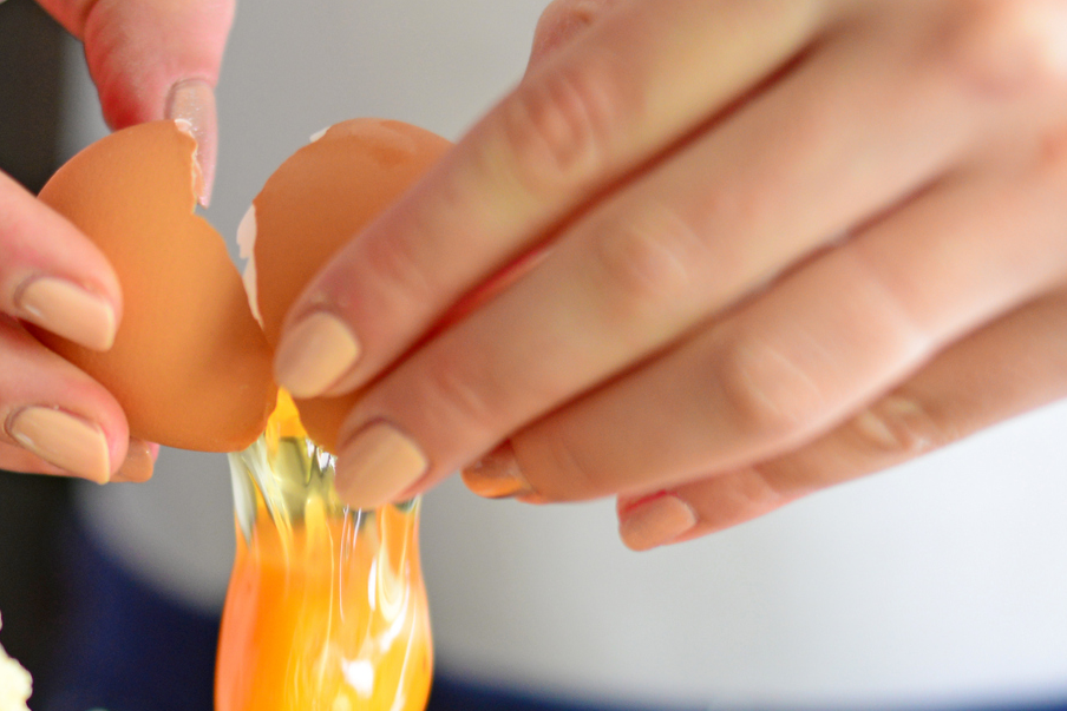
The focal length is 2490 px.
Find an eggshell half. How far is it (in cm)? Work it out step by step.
Position in the image: (167, 294)
Endpoints: (111, 135), (217, 449)
Size in the image = √((217 - 111)² + (449 - 135)²) = 331 px
Physical size ≈ 4.2 cm
Depth = focal length · physical size / size in the image = 2490 · 4.2 / 331 = 31.6 cm
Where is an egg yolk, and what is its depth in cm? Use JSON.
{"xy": [315, 634], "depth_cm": 32.2}
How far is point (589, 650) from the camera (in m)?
0.435
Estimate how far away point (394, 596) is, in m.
0.326
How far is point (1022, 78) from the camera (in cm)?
25.6
